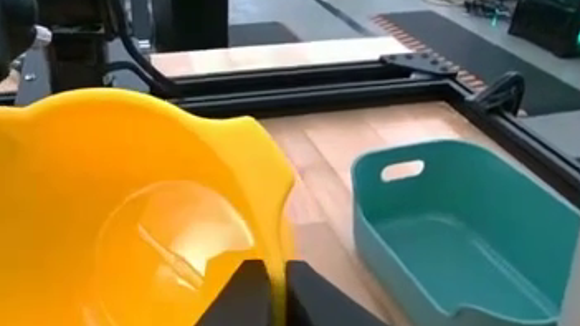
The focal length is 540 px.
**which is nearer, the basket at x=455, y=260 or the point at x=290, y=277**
point at x=290, y=277

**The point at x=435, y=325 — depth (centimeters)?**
29.4

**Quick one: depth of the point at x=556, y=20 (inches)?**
128.9

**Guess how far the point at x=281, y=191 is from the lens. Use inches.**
4.3

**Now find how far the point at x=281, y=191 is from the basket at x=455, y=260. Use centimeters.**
29.6

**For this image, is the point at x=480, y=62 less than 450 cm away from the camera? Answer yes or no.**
yes

